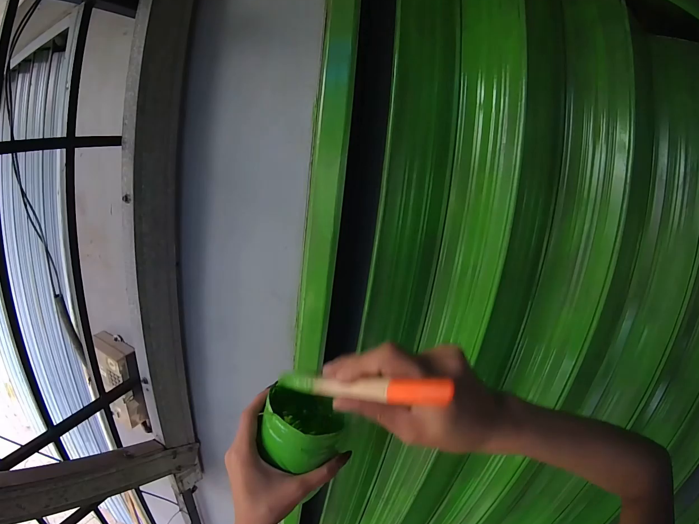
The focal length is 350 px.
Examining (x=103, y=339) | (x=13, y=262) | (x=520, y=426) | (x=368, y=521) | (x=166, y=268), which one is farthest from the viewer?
(x=13, y=262)

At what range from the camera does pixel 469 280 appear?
444 mm

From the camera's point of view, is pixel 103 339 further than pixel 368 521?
No

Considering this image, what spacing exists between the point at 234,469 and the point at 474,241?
0.379 meters

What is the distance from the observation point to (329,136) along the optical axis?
1.230ft

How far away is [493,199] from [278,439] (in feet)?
1.171

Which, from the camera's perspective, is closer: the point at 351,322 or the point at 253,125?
the point at 253,125

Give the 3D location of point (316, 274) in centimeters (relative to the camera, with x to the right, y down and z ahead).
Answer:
(-4.0, 1.5, 42.6)

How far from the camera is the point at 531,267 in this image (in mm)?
441

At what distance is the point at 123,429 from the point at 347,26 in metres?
0.881

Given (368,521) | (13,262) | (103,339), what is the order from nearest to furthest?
(103,339) < (368,521) < (13,262)

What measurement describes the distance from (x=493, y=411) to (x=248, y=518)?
0.723ft

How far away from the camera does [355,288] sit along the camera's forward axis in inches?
18.23

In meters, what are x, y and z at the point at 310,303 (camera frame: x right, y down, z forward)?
(-0.049, 0.052, 0.436)

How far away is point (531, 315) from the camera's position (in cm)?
46.5

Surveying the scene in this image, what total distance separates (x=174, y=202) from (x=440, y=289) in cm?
40.4

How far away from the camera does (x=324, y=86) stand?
0.359m

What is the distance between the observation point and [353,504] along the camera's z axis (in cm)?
64.2

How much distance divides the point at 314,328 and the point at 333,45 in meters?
0.350

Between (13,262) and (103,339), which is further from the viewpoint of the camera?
(13,262)

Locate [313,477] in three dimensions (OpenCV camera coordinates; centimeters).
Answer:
(-2.7, 19.0, 26.2)

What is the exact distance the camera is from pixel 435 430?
19.7 cm

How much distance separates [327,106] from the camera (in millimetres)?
364
